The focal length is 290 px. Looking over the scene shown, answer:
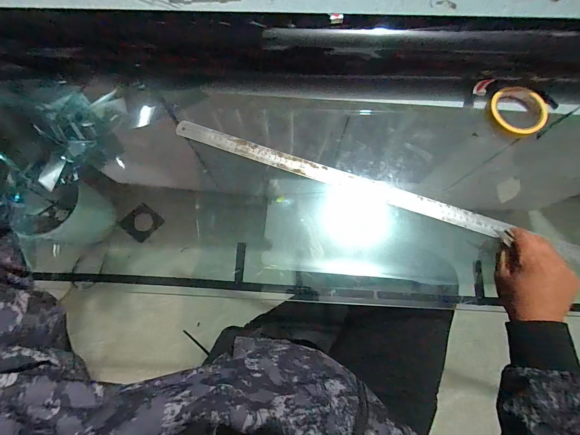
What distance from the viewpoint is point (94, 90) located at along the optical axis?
516mm

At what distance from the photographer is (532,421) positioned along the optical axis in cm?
34.6

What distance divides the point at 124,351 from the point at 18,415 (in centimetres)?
108.6

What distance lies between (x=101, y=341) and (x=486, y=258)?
1.283m

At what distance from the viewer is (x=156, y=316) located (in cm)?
114.4

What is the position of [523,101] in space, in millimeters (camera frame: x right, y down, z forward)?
(417, -207, 521)

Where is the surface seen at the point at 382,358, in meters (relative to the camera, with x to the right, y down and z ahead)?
(0.159, 0.244, 0.504)

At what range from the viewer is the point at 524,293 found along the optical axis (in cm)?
40.0

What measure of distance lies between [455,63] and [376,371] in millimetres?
532

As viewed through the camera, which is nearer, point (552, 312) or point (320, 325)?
point (552, 312)

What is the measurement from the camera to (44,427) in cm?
19.9

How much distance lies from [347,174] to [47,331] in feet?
1.453

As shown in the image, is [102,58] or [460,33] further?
[102,58]

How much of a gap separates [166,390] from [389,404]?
1.278 feet

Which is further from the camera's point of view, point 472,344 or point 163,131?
point 472,344

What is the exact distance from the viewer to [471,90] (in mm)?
512

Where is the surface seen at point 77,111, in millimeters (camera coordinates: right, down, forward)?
(-372, -186, 512)

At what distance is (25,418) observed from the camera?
0.648 ft

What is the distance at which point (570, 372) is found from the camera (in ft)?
1.141

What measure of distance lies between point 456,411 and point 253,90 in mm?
1345

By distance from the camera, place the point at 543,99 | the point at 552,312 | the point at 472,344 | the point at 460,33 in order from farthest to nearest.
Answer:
the point at 472,344, the point at 543,99, the point at 460,33, the point at 552,312

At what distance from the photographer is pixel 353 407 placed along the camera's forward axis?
321 millimetres

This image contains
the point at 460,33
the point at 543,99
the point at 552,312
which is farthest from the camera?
the point at 543,99
